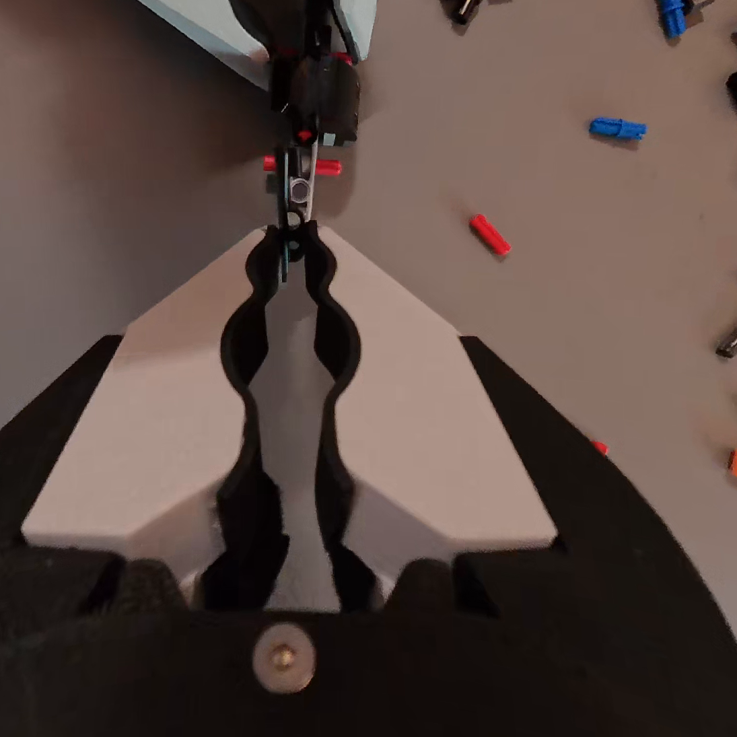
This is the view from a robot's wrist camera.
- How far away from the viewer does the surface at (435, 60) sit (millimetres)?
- 164mm
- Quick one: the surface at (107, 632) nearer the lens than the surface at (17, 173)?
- yes
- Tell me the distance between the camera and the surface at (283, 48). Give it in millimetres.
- 155mm
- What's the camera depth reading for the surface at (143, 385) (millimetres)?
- 81mm
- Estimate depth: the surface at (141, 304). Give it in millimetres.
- 166mm
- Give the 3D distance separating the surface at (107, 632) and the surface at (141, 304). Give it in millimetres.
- 132mm
